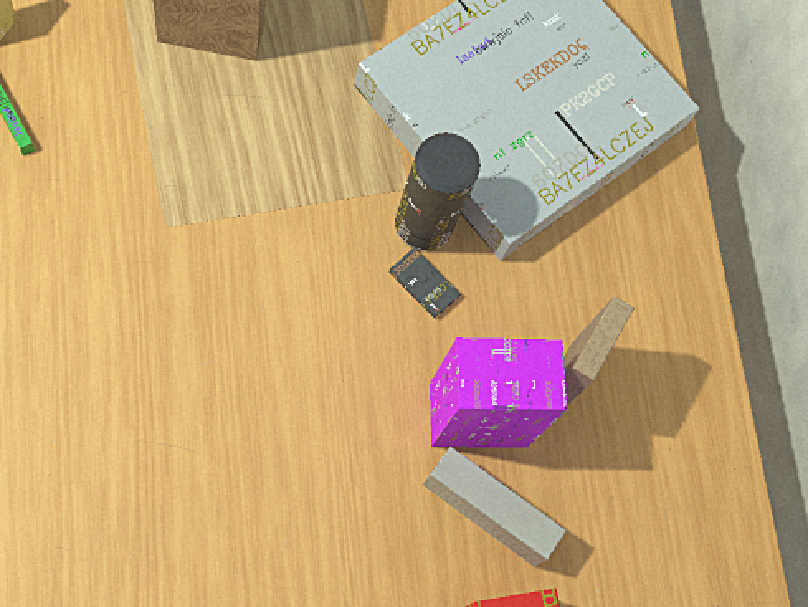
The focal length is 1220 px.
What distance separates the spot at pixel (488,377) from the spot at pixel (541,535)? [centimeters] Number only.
14.8
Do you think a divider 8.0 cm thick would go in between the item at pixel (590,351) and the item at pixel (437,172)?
yes
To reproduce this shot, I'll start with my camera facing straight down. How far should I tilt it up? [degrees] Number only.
21
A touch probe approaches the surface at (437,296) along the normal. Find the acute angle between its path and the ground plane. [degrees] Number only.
90
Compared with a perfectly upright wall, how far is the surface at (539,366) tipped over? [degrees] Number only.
90
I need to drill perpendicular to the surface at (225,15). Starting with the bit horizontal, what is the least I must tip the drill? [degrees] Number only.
0
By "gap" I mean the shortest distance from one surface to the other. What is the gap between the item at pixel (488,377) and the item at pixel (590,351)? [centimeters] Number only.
0.8
